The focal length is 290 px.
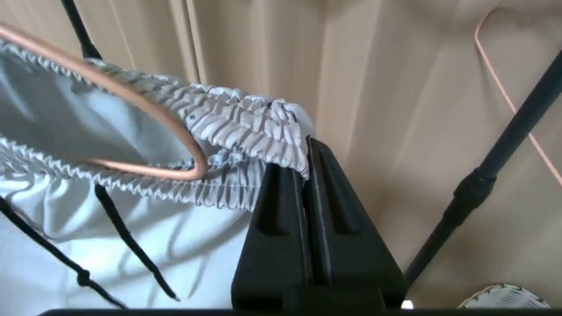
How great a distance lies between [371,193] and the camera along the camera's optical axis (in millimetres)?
748

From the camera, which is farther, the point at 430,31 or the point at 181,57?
the point at 181,57

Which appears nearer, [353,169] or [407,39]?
[407,39]

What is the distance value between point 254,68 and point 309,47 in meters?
0.139

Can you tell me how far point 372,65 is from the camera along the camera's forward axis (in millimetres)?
520

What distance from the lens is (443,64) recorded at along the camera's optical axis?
18.49 inches

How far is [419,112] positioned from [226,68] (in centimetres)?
41.0

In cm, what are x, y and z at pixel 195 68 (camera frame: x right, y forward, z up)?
(-19.8, 67.1, 21.3)

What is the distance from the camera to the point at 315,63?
1.809 ft

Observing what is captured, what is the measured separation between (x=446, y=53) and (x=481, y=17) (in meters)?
0.065

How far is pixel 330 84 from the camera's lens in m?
0.574

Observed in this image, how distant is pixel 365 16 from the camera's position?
1.530 ft

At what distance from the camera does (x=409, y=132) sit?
573 millimetres

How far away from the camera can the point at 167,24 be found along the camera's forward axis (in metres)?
0.606

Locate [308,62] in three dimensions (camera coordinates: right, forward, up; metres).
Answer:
(0.058, 0.554, 0.188)

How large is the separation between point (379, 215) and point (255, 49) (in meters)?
0.550

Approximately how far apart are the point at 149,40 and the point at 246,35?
215mm

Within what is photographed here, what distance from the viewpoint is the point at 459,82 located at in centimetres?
47.6

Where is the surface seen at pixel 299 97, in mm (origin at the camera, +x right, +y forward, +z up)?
(45, 621, 133)

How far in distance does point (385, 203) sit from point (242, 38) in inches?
21.17

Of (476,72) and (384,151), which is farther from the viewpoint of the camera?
(384,151)
